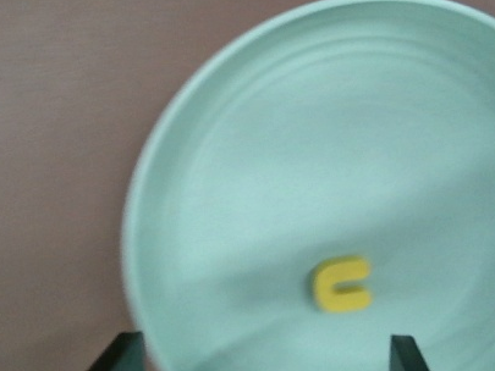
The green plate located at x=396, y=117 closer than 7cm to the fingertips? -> No
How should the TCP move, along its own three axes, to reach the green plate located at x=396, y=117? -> 5.1cm right; 8.1cm up; 4.5cm forward
